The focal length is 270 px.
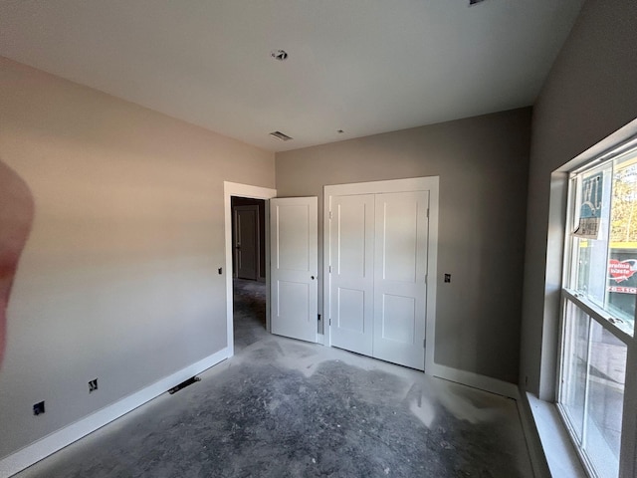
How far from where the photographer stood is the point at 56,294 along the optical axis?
1873 millimetres

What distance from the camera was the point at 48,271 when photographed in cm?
183

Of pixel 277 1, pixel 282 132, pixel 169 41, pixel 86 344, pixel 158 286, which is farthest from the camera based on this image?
pixel 282 132

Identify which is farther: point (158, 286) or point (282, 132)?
point (282, 132)

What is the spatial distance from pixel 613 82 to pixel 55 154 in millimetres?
3031

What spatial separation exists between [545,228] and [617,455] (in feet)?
4.00

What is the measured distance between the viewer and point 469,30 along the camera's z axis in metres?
1.42

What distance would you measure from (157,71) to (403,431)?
10.3ft

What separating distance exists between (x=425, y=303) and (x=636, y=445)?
6.57 ft

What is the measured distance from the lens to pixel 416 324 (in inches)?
114

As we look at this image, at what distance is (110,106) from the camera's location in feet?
6.99

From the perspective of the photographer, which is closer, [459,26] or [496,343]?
[459,26]

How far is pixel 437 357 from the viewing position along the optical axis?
2.80 meters

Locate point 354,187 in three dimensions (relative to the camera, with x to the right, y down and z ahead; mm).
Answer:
(438, -618, 3197)

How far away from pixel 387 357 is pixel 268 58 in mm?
3098

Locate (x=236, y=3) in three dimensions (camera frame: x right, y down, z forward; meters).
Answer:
(-0.39, -1.11, 1.25)

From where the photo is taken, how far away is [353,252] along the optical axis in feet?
10.7

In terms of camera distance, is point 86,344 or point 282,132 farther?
point 282,132

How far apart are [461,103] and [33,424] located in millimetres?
3968

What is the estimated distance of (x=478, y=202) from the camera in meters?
2.54

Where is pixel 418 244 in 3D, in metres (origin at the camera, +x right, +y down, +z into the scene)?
(1.07, 0.06, 2.85)

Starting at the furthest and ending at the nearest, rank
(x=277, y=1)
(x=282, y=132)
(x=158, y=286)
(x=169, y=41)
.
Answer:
(x=282, y=132) > (x=158, y=286) > (x=169, y=41) > (x=277, y=1)

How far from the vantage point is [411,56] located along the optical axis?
1634 mm
